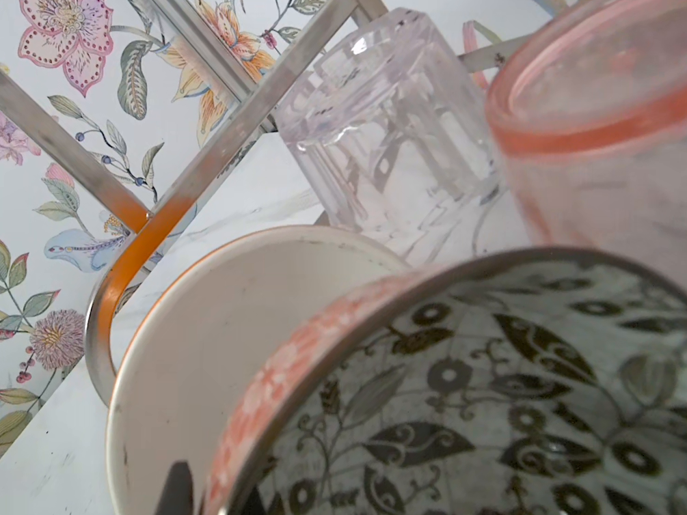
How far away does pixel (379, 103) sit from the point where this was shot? 6.4 inches
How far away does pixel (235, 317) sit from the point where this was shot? 5.3 inches
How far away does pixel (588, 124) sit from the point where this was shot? 4.4 inches
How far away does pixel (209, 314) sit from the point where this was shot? 5.1 inches
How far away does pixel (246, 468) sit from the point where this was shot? 2.9 inches
